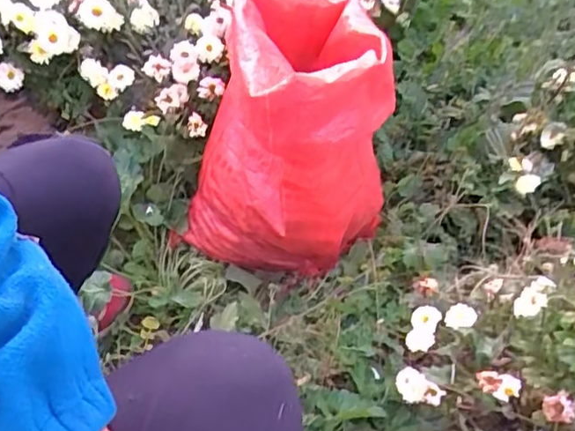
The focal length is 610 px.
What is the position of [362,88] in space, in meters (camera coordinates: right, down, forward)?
(0.091, -0.155, 0.750)

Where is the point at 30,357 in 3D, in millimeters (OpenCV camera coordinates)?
(-121, 67, 282)

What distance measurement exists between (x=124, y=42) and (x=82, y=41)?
0.274 ft

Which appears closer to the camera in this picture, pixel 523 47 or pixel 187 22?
pixel 187 22

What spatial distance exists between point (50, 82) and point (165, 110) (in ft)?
0.930

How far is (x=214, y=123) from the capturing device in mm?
996

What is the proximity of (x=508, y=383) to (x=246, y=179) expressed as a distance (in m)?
0.477

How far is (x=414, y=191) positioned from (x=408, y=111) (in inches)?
6.56

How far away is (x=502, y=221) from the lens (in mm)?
945

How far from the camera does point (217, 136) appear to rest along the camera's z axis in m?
0.993

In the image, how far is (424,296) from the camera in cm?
74.0

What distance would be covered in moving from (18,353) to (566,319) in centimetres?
50.7

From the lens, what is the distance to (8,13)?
3.202ft

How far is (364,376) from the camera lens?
2.663 feet

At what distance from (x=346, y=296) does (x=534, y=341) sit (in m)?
0.312

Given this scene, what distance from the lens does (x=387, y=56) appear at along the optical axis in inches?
31.36

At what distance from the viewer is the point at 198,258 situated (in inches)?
41.47

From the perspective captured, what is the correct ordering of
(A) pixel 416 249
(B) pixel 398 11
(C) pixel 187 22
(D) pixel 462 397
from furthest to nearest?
(B) pixel 398 11
(C) pixel 187 22
(A) pixel 416 249
(D) pixel 462 397

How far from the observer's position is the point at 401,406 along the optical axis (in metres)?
0.782

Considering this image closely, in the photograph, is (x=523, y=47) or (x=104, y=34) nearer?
(x=104, y=34)

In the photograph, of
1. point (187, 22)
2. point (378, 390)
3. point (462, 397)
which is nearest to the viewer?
point (462, 397)

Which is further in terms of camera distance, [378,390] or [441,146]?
[441,146]

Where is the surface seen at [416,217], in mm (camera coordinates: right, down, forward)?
(209, 3, 997)
